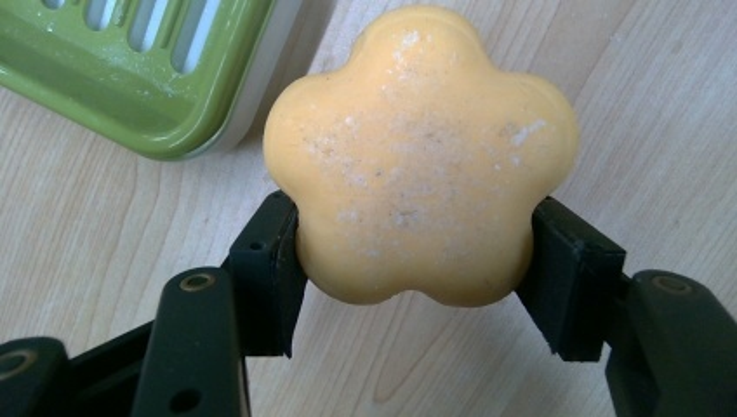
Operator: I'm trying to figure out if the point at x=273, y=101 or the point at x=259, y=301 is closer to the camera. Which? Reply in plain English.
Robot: When the point at x=273, y=101 and the point at x=259, y=301 are compared by distance to the camera, the closer is the point at x=259, y=301.
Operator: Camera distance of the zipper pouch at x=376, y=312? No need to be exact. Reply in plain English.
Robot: The camera can't see the zipper pouch from here.
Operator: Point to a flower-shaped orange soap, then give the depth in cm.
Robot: x=421, y=160, 7 centimetres
